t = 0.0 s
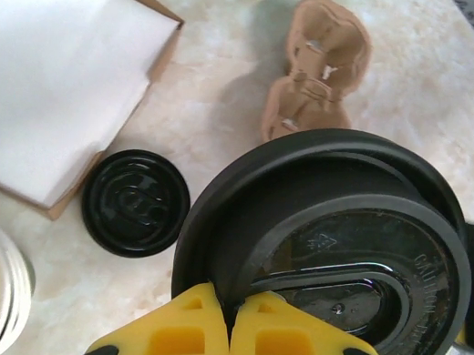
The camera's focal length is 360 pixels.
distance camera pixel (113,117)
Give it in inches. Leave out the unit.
11.8
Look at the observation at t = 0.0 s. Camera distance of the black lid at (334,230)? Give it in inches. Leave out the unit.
3.4
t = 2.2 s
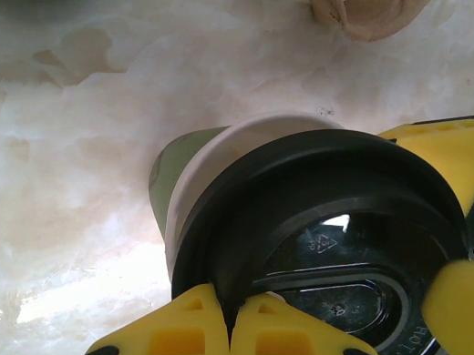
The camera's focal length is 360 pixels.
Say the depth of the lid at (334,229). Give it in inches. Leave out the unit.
3.5
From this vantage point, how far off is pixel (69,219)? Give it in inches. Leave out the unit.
7.9
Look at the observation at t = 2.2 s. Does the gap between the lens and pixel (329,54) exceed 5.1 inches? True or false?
True.
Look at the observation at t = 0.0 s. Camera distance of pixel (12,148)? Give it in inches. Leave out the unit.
10.5
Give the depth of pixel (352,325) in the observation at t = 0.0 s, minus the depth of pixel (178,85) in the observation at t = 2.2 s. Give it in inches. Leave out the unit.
-4.4
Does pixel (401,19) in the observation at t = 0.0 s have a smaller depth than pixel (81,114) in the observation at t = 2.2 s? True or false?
False.
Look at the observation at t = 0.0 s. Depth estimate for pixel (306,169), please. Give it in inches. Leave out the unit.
3.6
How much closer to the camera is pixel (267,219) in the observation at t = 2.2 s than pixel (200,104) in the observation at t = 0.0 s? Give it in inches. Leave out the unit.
11.6
